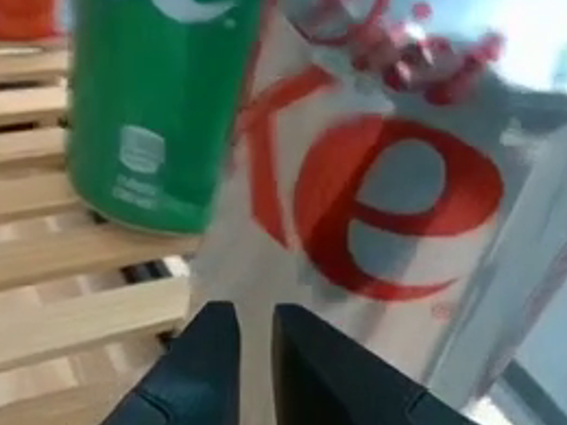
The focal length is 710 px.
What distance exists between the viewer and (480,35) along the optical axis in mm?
92

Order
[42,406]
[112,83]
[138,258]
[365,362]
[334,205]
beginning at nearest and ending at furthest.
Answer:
[365,362] < [334,205] < [42,406] < [112,83] < [138,258]

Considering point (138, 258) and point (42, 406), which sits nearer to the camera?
point (42, 406)

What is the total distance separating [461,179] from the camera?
9.9 cm

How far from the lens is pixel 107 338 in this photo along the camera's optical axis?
0.591ft

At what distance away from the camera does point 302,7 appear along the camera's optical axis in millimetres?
103

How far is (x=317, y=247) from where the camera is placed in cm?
10.9

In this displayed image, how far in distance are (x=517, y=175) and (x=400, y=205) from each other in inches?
0.62

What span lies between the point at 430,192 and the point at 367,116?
0.014 metres

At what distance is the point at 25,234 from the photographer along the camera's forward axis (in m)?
0.207

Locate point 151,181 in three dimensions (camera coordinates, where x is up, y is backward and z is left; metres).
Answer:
(0.008, -0.195, 0.037)

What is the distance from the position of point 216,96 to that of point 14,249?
73 mm

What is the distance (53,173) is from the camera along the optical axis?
0.234m

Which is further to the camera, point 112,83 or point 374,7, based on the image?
point 112,83

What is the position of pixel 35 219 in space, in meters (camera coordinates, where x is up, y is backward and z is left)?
(-0.002, -0.213, 0.077)

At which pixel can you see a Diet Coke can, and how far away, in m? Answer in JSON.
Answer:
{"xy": [467, 138], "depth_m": 0.096}

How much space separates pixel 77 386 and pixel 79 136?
7.4 centimetres

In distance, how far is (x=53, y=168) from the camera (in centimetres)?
23.5
